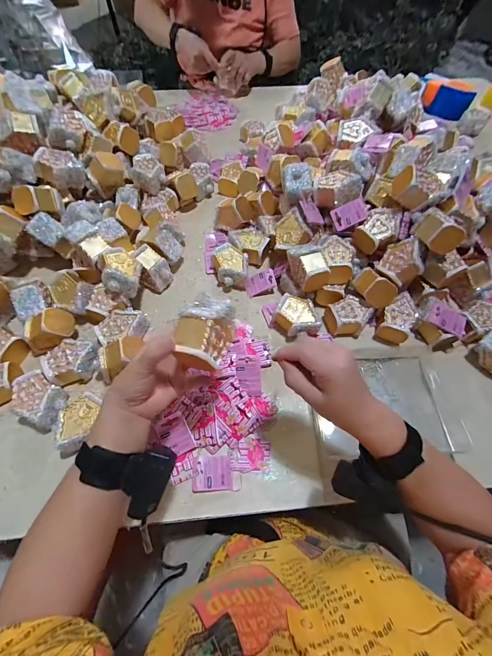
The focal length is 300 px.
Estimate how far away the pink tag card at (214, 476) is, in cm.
44.7
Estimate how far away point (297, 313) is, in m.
0.524
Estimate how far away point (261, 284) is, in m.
0.599
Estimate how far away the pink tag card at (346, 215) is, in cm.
57.3
